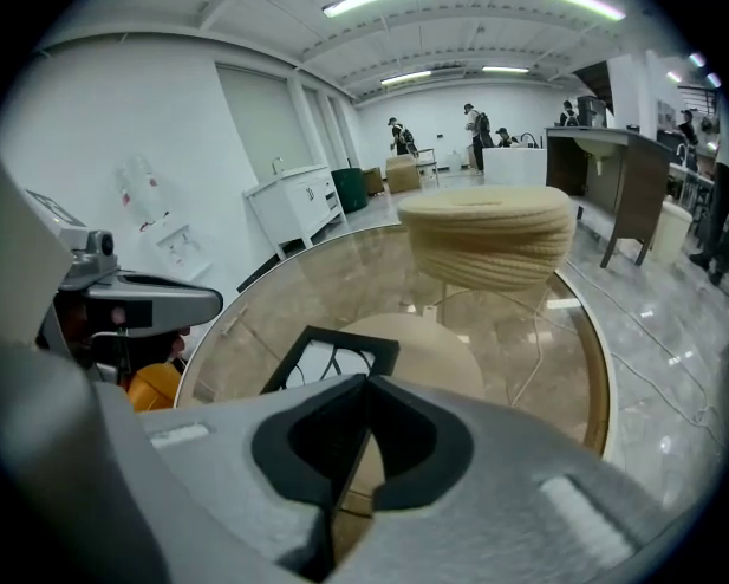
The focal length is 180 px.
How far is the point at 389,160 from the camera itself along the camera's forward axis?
3188 mm

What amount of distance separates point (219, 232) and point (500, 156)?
366.5 centimetres

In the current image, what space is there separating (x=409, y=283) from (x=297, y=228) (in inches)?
57.06

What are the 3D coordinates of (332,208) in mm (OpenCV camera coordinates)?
(-404, -1050, 2104)

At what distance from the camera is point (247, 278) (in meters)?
1.54

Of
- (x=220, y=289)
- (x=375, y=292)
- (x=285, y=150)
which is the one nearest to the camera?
(x=375, y=292)

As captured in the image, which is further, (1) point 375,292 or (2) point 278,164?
(2) point 278,164

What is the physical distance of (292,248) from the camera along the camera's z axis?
207.2 centimetres

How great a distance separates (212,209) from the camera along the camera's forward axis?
1.17m

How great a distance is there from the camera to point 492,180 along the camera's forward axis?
238.1cm

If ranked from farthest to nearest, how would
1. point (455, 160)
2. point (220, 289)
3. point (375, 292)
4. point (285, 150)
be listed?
point (455, 160) → point (285, 150) → point (220, 289) → point (375, 292)

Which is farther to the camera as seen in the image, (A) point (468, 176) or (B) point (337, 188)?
(A) point (468, 176)

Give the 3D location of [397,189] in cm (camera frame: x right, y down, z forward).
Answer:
(64.5, -199.4, 315.6)

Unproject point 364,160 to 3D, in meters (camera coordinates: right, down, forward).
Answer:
(-0.007, -3.620, 4.222)

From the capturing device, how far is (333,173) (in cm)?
218.8

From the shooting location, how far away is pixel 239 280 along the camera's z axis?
145.8 cm

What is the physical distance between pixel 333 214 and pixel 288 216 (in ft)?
2.42

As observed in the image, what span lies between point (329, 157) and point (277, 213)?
2.56 metres

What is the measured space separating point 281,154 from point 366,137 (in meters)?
3.74

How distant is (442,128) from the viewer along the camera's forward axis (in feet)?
12.21

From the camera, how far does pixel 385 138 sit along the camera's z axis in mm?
4253

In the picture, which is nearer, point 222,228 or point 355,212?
point 222,228

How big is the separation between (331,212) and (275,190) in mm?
798
